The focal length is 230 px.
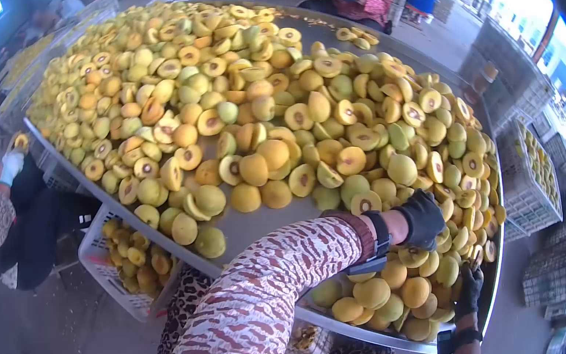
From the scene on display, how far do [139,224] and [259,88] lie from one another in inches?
16.41

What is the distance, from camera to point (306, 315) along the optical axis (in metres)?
0.337

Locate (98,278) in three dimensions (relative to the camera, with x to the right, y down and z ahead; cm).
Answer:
(-54.7, 29.8, 45.0)

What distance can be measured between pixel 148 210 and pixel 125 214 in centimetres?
6.6

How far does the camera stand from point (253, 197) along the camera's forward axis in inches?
18.01

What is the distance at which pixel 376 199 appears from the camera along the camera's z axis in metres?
0.396

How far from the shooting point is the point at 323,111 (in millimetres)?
486

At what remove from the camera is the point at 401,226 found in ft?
0.963

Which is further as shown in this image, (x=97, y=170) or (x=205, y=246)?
(x=97, y=170)

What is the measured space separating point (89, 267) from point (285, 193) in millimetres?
636

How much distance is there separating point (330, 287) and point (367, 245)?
7.26 inches

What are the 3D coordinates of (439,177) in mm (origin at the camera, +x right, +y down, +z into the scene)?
(381, -5, 450)

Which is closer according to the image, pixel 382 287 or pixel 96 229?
pixel 382 287

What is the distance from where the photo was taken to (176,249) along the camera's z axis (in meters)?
0.376

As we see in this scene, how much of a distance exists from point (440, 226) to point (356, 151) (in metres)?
0.226

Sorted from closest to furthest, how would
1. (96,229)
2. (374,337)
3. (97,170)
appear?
(374,337) < (97,170) < (96,229)

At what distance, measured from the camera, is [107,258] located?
60.2cm

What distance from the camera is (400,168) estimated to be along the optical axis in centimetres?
42.3

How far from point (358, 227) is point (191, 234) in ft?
1.009

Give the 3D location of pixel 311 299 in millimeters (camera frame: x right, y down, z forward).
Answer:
(62, 241, 398)

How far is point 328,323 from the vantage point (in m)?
0.334

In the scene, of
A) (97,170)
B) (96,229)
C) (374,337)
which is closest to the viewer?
(374,337)
